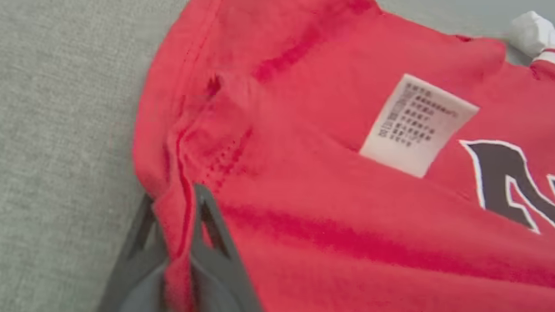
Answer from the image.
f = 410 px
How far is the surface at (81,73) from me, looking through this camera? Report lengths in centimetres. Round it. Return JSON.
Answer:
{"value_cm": 15}
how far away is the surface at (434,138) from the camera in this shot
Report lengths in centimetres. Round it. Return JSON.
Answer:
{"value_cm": 16}
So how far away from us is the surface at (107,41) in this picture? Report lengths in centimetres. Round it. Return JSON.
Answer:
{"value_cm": 17}
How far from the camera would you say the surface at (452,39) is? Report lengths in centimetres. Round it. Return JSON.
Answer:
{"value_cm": 28}
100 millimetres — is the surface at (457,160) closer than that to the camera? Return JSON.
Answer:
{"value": false}
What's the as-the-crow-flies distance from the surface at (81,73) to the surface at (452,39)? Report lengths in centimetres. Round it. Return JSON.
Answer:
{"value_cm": 23}
